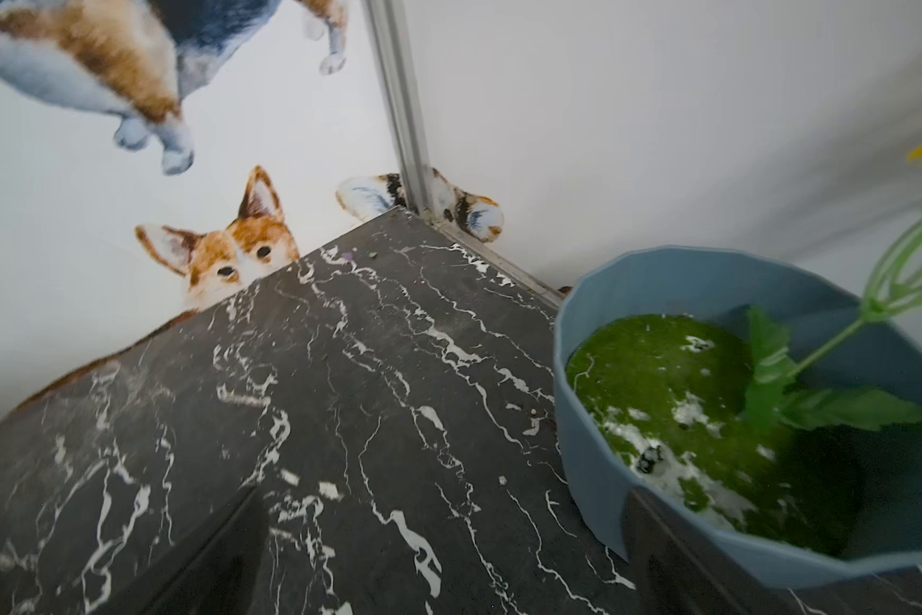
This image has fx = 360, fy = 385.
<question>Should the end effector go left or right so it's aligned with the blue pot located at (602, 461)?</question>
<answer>The blue pot located at (602, 461)? right.</answer>
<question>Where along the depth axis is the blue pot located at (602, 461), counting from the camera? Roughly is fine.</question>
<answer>5 inches from the camera.</answer>
